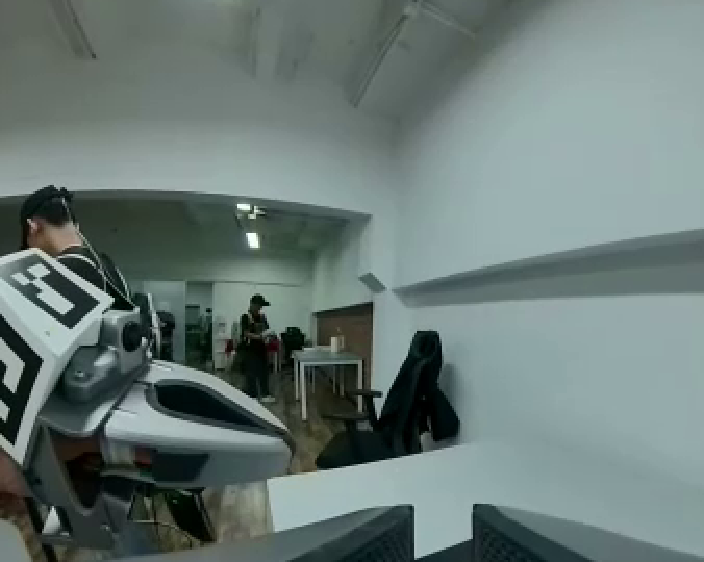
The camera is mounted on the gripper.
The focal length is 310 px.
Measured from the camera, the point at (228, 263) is 6360mm away.
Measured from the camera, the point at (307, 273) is 6674mm away.
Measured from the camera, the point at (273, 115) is 2684mm away.
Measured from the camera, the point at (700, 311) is 540mm away.
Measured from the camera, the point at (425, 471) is 758mm away.
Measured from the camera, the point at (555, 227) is 1026mm away.
